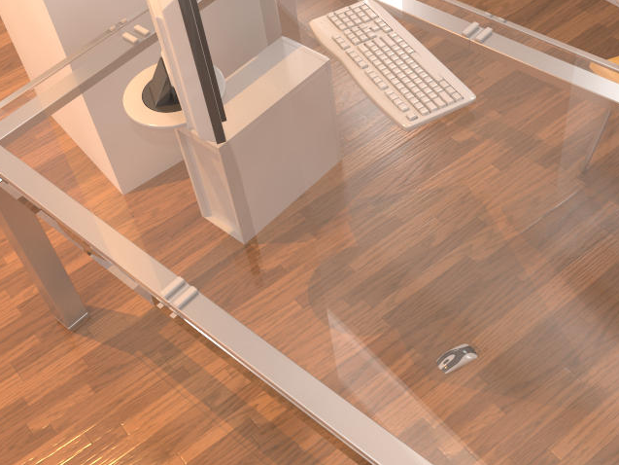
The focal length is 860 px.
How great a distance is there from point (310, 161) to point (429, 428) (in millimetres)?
676

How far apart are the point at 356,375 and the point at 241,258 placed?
0.36 metres

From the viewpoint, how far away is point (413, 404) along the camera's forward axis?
1.45 meters

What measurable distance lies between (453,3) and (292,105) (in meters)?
0.52

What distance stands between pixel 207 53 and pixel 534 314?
32.3 inches

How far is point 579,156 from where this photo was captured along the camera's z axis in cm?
177

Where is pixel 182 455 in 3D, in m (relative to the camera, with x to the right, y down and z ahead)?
(-0.34, 0.59, 2.26)

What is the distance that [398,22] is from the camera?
212cm

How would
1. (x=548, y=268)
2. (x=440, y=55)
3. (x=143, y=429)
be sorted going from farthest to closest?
(x=143, y=429)
(x=440, y=55)
(x=548, y=268)

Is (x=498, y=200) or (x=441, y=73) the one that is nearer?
(x=498, y=200)

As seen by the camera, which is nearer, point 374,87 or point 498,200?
point 498,200

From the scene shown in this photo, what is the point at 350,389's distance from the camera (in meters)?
1.48

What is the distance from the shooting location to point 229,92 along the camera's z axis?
6.68 ft

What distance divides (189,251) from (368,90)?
0.56 meters

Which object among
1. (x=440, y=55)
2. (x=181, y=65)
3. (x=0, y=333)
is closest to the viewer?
(x=181, y=65)

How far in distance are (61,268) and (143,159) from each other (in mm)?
657

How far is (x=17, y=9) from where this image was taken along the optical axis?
2.66 metres

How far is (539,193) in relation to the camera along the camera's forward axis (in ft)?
5.65

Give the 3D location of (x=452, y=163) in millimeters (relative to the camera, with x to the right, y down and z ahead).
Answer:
(298, -143, 1802)

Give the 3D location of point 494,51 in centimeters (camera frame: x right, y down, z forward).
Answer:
(43, -42, 202)

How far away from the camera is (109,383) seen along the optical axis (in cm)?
244

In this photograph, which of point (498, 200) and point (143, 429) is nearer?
point (498, 200)

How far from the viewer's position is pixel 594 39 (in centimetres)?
317
